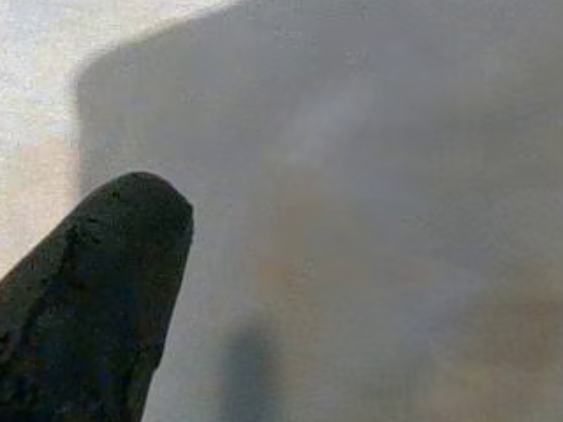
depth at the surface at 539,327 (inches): 5
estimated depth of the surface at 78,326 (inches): 3
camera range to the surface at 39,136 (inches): 14
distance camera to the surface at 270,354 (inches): 6
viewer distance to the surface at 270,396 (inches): 6
